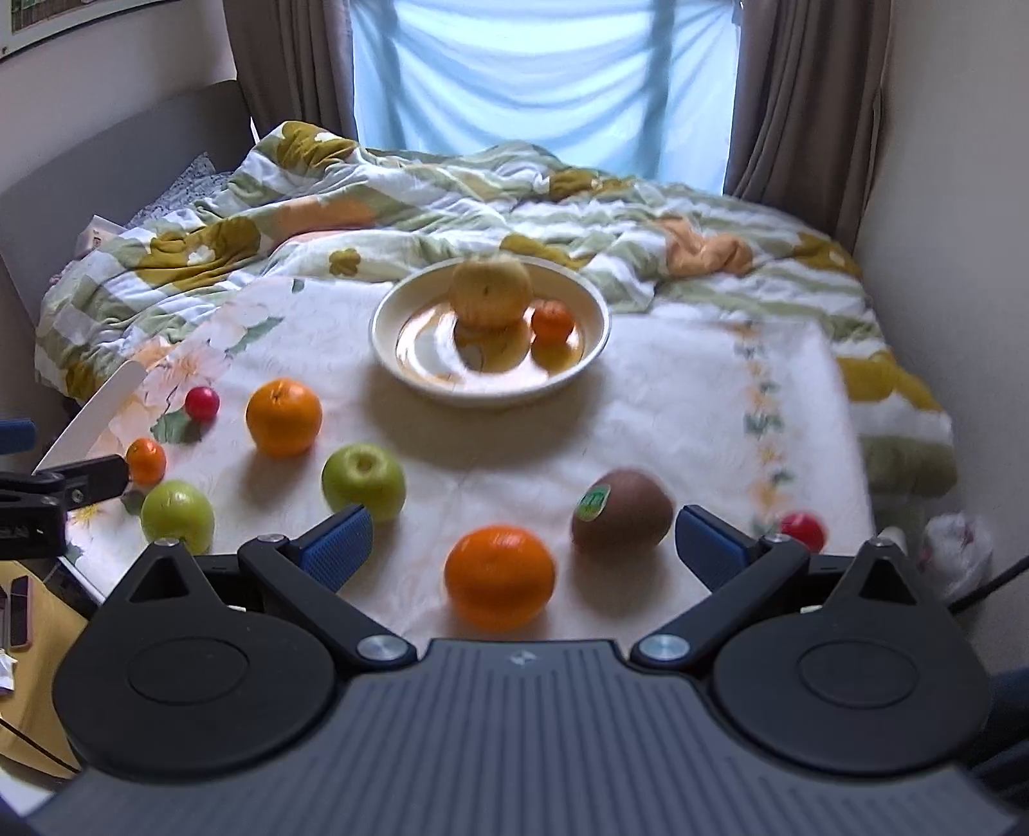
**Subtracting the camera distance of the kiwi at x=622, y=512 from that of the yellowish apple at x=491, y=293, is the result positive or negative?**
positive

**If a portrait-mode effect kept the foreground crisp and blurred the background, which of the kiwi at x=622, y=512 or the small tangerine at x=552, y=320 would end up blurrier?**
the small tangerine

